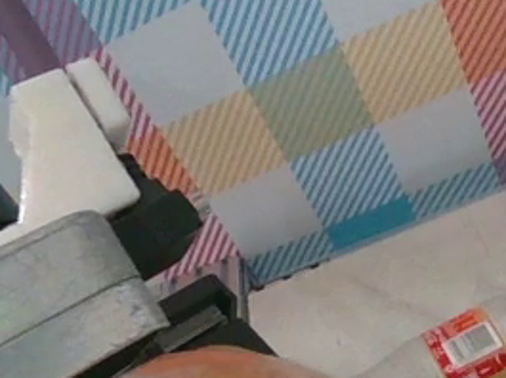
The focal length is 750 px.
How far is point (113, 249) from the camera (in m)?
0.119
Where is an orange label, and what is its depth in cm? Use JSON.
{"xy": [466, 344], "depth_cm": 48.2}
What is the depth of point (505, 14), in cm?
61.5
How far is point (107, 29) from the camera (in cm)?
60.2
